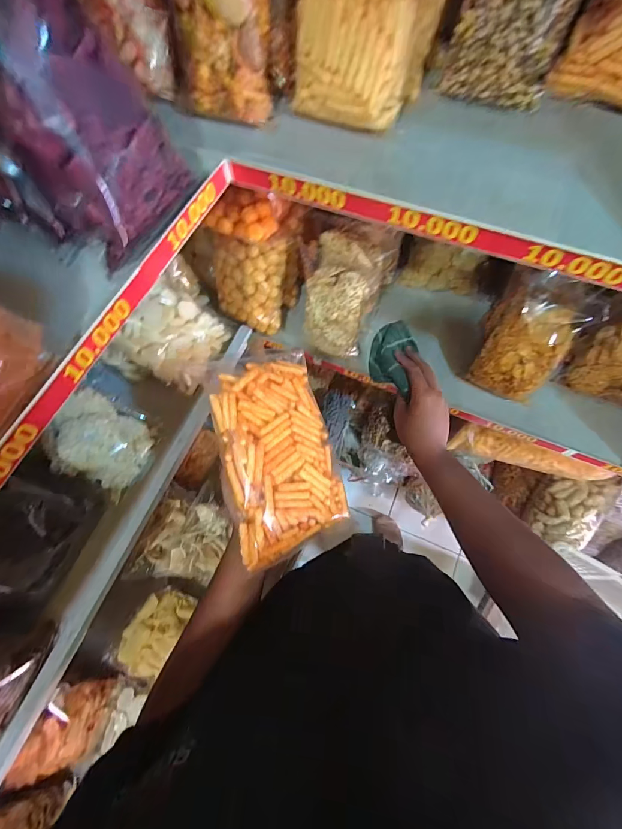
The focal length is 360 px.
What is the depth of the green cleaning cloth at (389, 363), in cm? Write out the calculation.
Edges: (396, 321), (407, 400)
True size ≈ 12.5 cm
Apparent size = √((407 - 396)² + (400 - 321)²) = 80 px
Distance = focal length · true size / apparent size = 360 · 12.5 / 80 = 56.2 cm
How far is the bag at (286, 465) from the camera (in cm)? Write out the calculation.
Edges: (247, 362), (298, 548)
True size ≈ 24.0 cm
Apparent size = √((298 - 247)² + (548 - 362)²) = 193 px
Distance = focal length · true size / apparent size = 360 · 24.0 / 193 = 44.8 cm
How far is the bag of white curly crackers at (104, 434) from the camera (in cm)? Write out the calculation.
Edges: (54, 415), (142, 471)
True size ≈ 17.3 cm
Apparent size = √((142 - 54)² + (471 - 415)²) = 104 px
Distance = focal length · true size / apparent size = 360 · 17.3 / 104 = 59.9 cm
